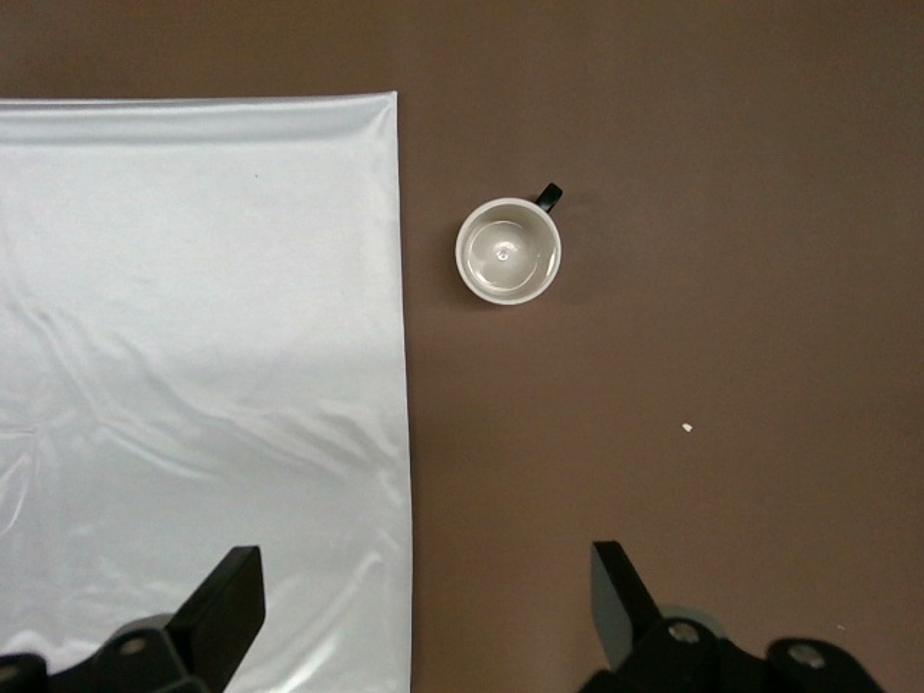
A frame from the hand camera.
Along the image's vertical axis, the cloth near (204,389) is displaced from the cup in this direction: down.
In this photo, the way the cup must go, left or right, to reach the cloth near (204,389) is left.
